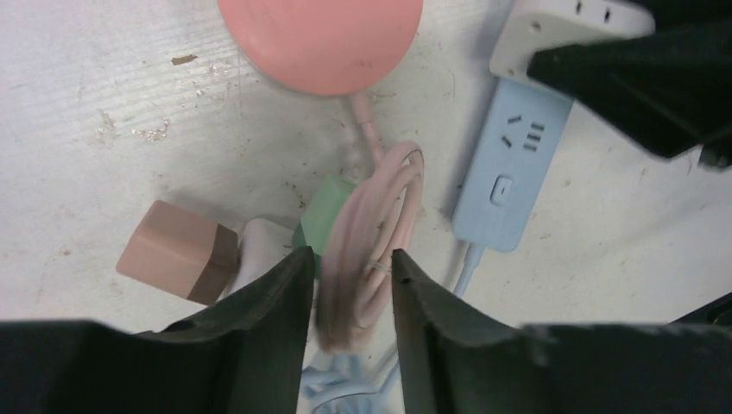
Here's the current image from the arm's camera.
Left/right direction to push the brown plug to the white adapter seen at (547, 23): right.
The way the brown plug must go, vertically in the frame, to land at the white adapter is up.
